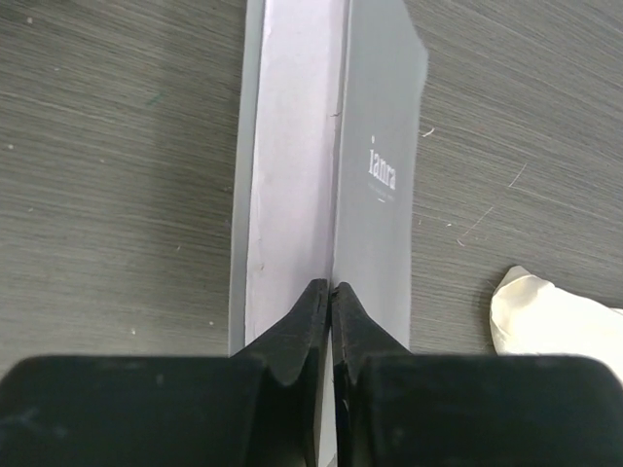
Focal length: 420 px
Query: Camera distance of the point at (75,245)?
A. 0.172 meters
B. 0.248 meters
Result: B
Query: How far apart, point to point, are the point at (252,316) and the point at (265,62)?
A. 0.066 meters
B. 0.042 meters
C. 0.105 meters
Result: C
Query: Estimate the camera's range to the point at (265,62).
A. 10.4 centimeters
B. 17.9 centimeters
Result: B
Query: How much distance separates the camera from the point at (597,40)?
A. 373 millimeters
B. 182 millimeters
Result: A
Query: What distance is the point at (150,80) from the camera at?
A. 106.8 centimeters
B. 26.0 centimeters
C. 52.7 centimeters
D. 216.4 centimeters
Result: B
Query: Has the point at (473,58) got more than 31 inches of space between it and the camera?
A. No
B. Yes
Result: A
